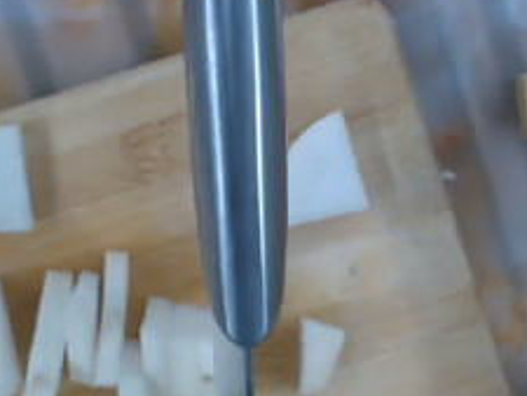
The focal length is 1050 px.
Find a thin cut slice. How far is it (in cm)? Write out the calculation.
Pixel: (326, 188)
Edge pixels: (305, 131), (330, 217)
Span in pixels = √((330 − 305)² + (217 − 131)²) = 90 px
True span ≈ 3.1 cm
Depth = focal length × true span / span in pixels = 1050 × 3.1 / 90 = 36.2 cm
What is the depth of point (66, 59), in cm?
38.0
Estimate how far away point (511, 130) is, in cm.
38.0
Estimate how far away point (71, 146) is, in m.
0.367
